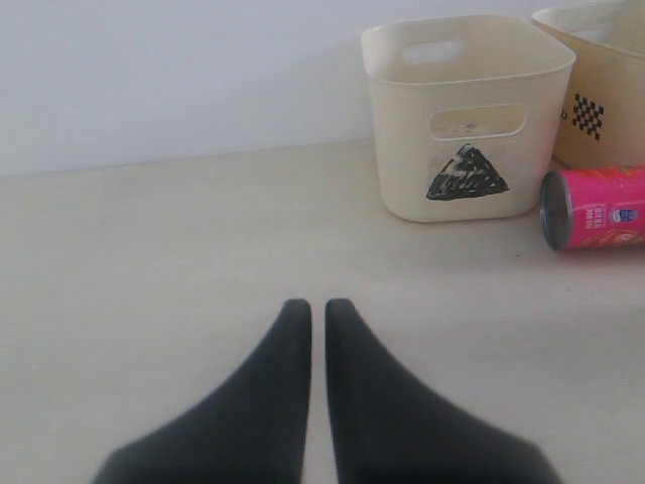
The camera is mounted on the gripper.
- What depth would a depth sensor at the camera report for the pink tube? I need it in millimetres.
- 364 millimeters
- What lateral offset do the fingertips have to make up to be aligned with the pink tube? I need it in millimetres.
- 198 millimeters right
